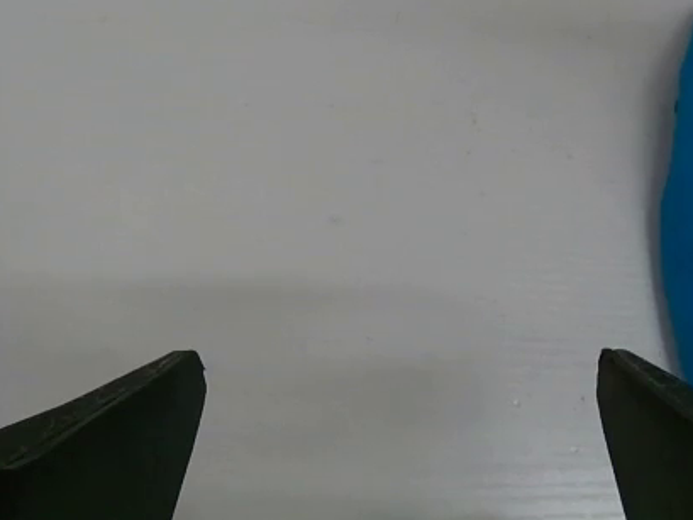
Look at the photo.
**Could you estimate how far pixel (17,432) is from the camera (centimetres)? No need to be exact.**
I'd say 10 centimetres.

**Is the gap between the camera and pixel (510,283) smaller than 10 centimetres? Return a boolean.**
false

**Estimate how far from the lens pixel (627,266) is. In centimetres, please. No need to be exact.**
Looks like 25 centimetres.

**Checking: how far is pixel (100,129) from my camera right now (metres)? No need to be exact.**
That's 0.30 metres.

